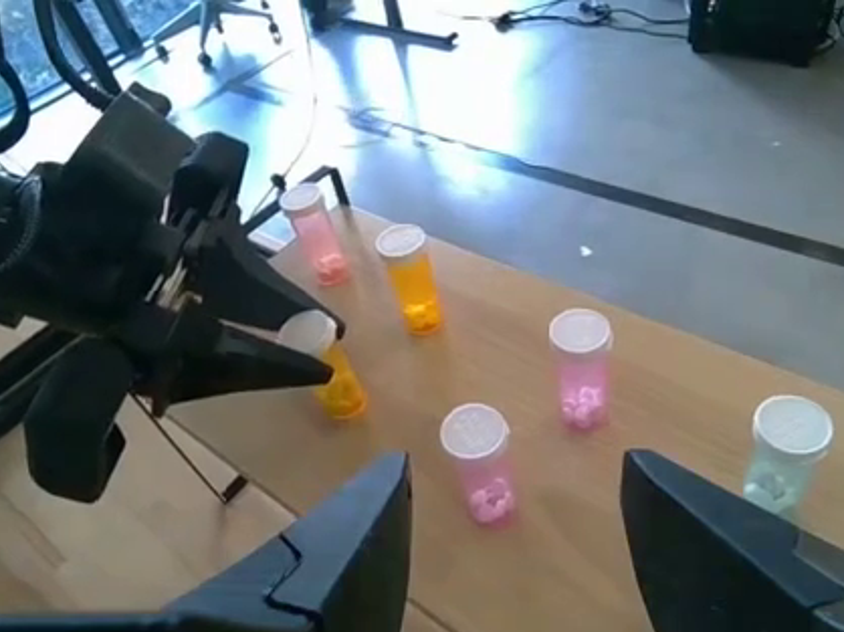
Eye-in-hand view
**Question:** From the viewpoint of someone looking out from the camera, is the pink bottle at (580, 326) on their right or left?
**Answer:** right

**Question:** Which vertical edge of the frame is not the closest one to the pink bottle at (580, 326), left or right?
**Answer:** left

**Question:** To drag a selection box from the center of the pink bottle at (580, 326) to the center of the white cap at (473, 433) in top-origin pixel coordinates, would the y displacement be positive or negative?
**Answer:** positive

